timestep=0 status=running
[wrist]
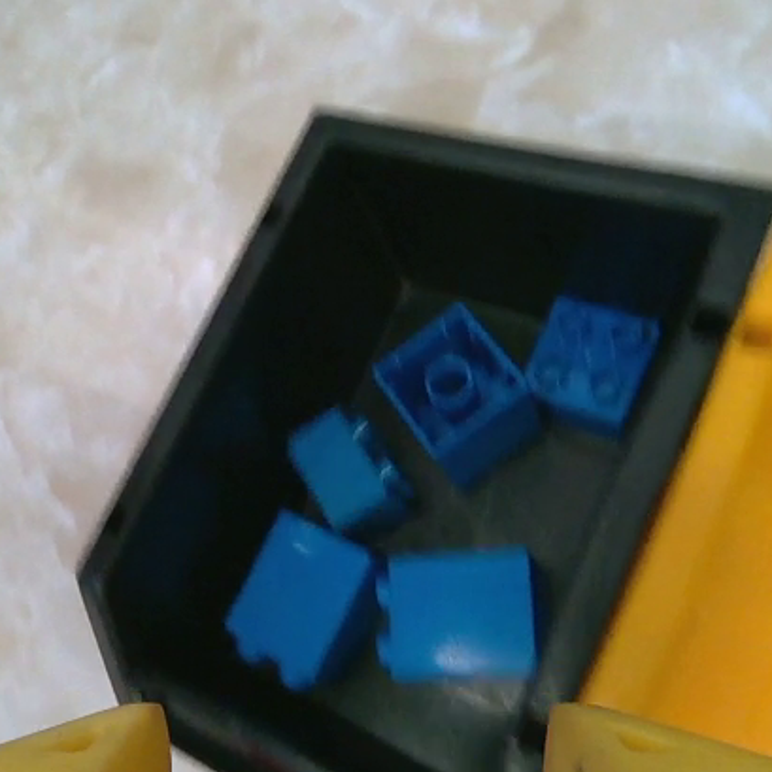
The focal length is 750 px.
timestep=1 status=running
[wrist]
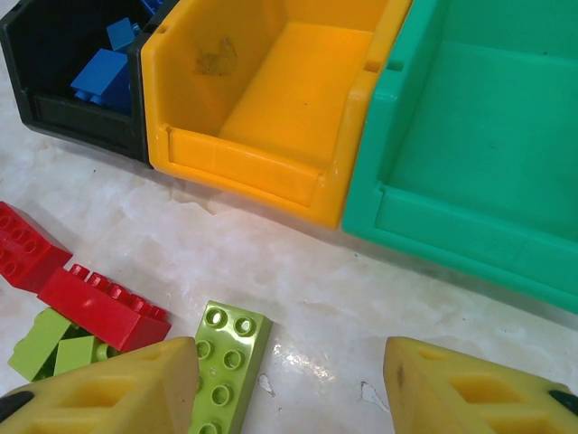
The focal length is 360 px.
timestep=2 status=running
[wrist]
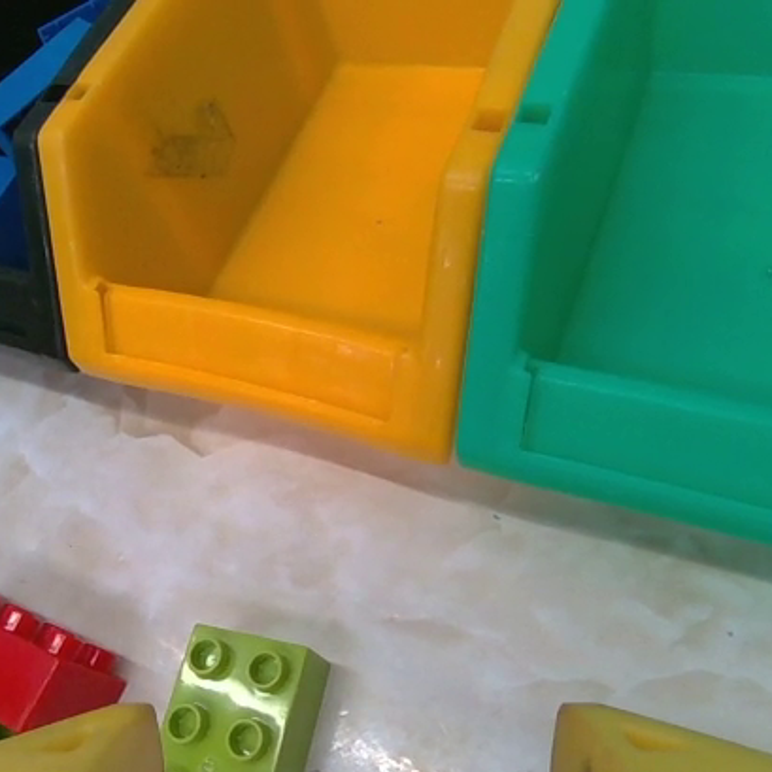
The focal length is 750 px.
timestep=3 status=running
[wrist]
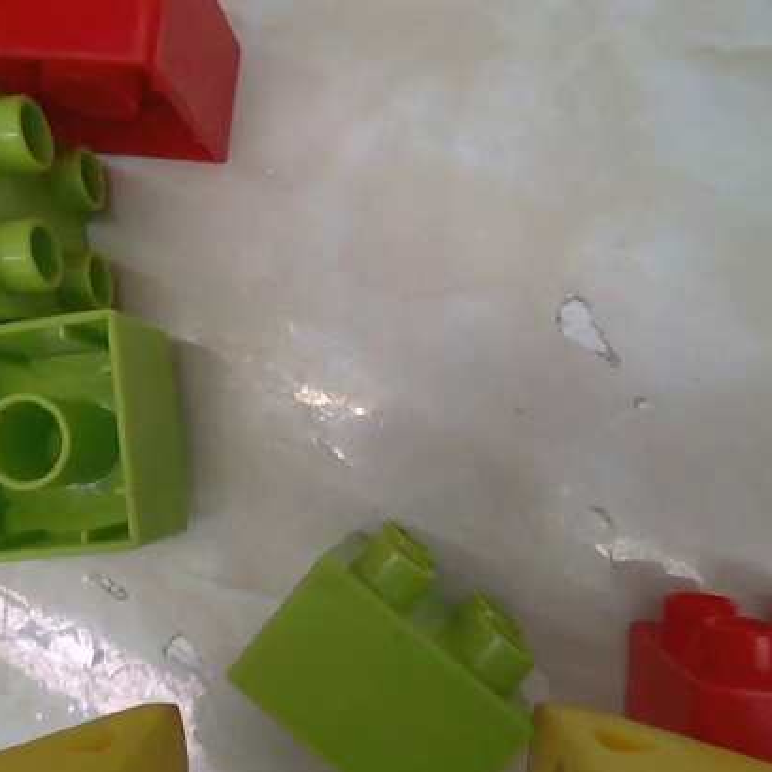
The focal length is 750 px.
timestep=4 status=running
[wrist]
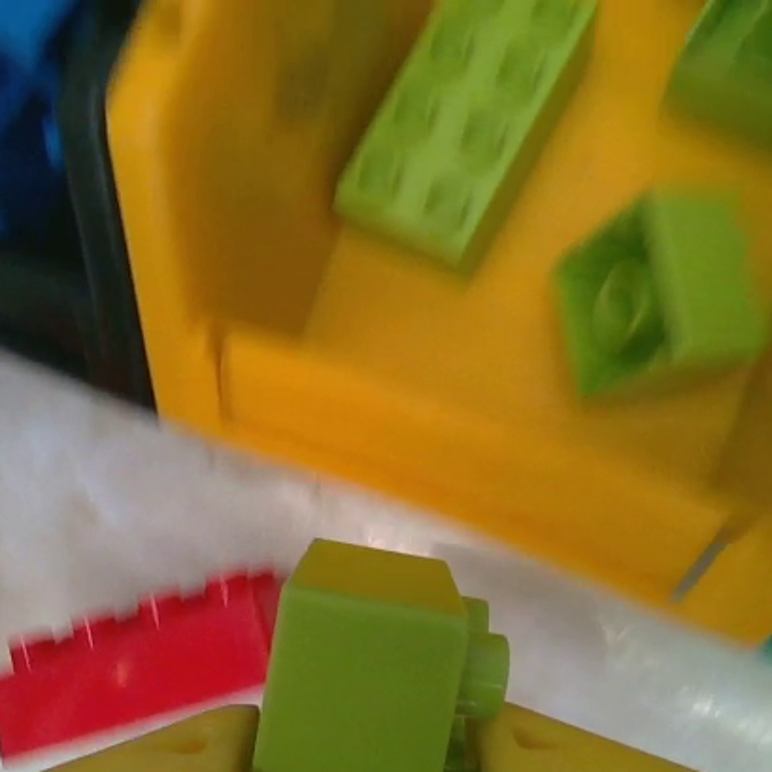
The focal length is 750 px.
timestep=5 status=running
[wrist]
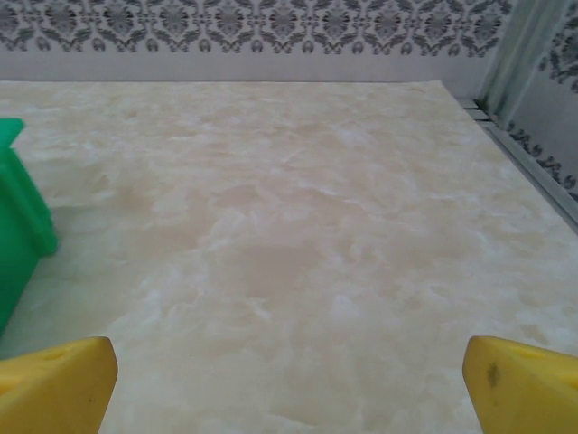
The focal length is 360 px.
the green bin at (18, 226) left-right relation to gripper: left
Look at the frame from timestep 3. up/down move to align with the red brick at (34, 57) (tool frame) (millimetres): up 78
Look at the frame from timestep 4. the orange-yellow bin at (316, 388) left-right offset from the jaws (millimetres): left 7
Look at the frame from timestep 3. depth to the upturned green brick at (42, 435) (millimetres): 115
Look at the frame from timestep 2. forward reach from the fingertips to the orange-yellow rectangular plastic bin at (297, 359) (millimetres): 113
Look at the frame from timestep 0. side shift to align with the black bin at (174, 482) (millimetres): left 47
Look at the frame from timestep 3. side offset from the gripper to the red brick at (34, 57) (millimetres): left 40
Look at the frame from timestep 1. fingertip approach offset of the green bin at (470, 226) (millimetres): 65
